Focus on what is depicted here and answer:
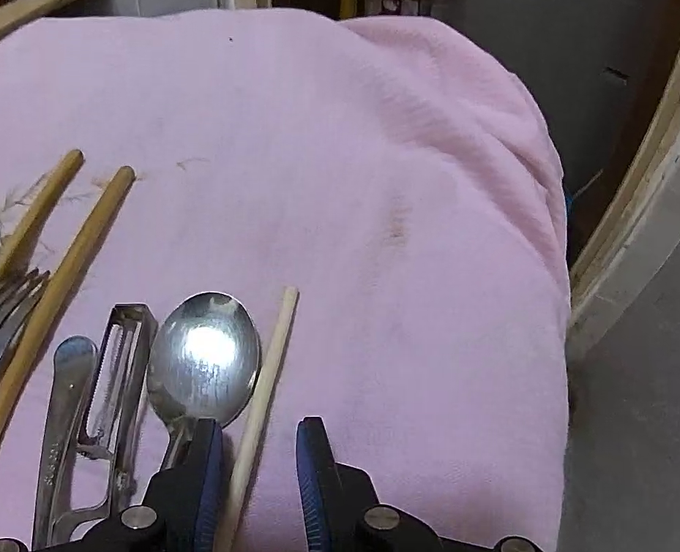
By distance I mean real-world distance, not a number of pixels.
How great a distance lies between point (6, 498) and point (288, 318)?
10.8cm

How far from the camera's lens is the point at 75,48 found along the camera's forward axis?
0.28 meters

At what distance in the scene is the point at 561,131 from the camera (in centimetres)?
98.0

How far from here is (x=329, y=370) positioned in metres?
0.14

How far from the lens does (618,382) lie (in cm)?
77.7

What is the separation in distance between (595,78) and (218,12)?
927 millimetres

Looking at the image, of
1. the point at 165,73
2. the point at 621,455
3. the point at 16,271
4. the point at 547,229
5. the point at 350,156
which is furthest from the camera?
the point at 621,455

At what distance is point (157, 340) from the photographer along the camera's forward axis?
0.13m

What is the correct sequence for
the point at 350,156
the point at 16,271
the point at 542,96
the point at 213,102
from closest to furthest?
the point at 16,271
the point at 350,156
the point at 213,102
the point at 542,96

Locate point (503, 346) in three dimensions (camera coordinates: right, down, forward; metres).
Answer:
(0.057, 0.023, 0.147)

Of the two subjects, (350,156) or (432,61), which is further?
(432,61)

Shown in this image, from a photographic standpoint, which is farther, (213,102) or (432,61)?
(432,61)

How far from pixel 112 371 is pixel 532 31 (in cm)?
103.1

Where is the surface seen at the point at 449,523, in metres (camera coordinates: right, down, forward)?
(0.033, 0.066, 0.107)

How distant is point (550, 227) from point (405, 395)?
0.11m

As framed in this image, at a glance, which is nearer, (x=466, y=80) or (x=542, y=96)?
(x=466, y=80)

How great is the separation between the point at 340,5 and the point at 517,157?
1.43 m

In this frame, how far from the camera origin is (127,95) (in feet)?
0.77

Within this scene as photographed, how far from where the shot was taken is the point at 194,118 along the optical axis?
0.22 m

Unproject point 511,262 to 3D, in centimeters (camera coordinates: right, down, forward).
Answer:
(6.9, -0.7, 17.2)

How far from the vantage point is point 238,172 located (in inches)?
7.57

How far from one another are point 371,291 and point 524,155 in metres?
0.12

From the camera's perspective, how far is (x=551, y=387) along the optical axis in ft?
0.47
